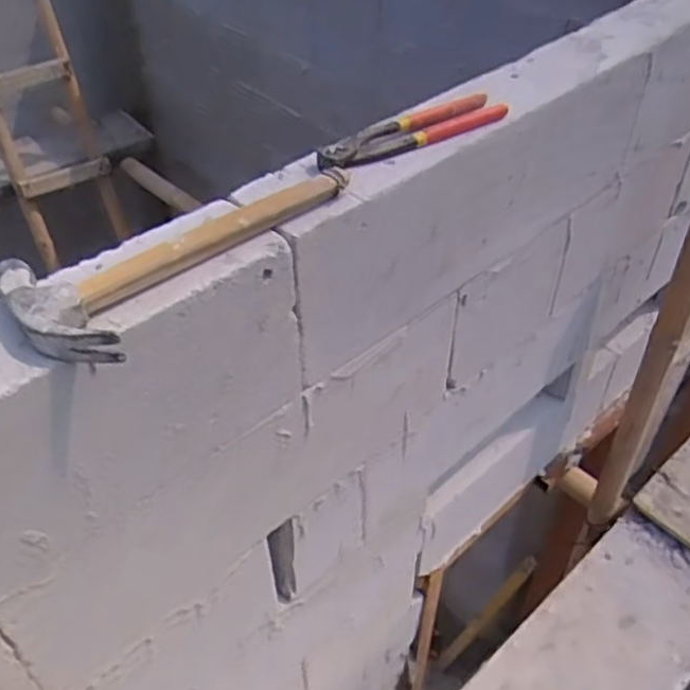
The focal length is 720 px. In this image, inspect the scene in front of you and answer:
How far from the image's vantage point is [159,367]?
584 mm

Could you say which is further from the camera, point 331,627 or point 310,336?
point 331,627

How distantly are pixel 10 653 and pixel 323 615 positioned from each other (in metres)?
0.602

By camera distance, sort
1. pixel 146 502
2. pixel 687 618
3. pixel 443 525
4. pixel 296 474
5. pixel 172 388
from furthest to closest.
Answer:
pixel 687 618 → pixel 443 525 → pixel 296 474 → pixel 146 502 → pixel 172 388

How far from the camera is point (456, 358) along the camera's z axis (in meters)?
1.004

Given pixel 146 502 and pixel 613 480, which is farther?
pixel 613 480

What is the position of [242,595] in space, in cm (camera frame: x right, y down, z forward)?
(-13.1, 31.8, 91.3)

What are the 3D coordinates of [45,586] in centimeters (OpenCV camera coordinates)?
(-26.6, 21.4, 63.6)

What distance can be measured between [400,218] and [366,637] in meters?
0.967

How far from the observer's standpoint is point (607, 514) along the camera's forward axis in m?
1.871

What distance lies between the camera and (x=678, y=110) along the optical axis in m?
1.135

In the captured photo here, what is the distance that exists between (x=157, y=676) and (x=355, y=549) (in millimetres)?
345

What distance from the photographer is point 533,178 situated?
2.871ft

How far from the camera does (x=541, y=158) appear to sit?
0.869m

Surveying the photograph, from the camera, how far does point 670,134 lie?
45.60 inches

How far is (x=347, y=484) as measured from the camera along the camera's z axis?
970 mm

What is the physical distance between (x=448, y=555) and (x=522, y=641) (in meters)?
0.278

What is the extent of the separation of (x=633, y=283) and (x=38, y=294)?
1219mm

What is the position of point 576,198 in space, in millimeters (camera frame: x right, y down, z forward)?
(323, -204, 1003)

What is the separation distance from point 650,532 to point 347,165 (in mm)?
1469

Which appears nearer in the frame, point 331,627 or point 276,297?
point 276,297

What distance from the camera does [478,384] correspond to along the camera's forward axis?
108.2 cm

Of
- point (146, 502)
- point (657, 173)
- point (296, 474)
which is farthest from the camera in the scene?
point (657, 173)
